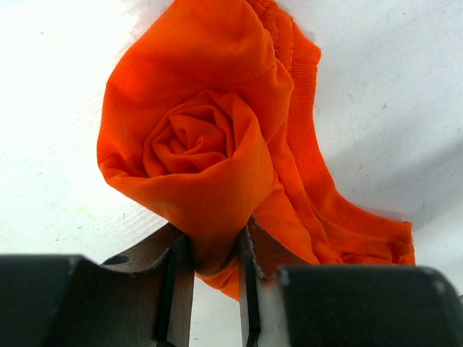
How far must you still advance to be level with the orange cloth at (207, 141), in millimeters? 14
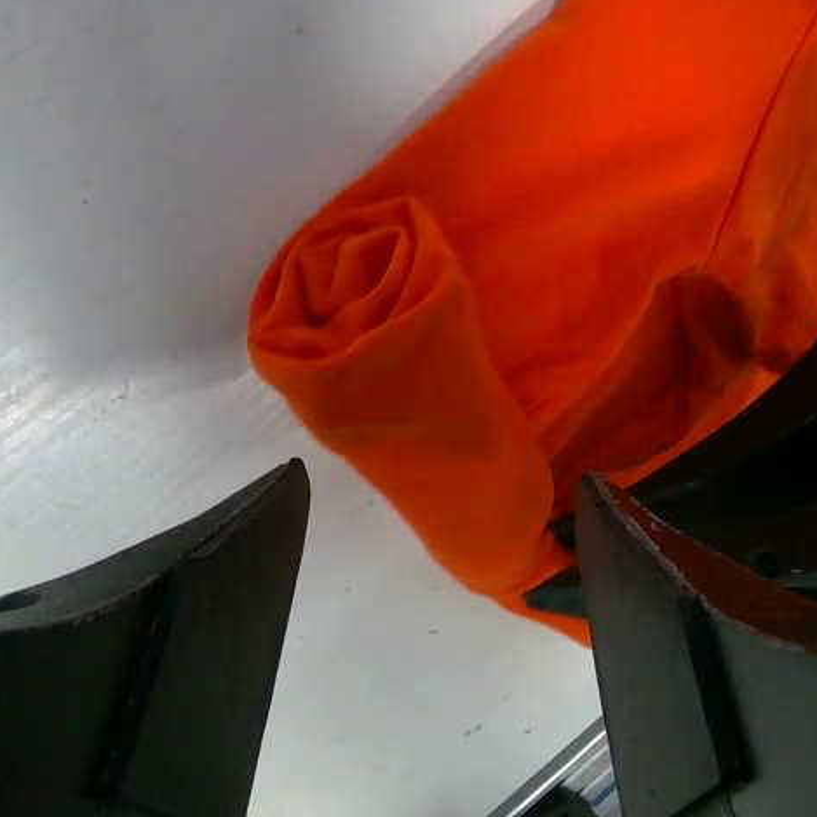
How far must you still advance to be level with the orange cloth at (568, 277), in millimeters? 74
